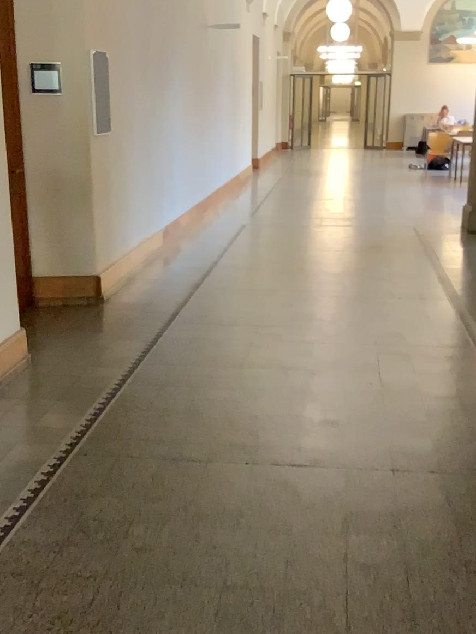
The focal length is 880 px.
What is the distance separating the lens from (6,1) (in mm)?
4919

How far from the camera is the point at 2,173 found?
4885 mm

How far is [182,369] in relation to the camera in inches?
195

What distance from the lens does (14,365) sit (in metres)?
4.93

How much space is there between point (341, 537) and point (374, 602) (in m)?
0.43

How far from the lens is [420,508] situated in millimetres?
3331

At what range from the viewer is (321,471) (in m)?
3.67

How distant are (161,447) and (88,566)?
1.05 m

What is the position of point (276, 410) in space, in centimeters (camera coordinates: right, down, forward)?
(19, 47, 435)

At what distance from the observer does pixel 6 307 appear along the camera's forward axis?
194 inches

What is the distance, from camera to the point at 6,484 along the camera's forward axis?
3520 mm

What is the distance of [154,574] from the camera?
2.86 meters

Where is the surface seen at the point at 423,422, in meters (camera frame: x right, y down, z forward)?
(0.89, 0.51, 4.17)

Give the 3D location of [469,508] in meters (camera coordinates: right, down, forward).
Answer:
(0.89, 0.74, 3.33)
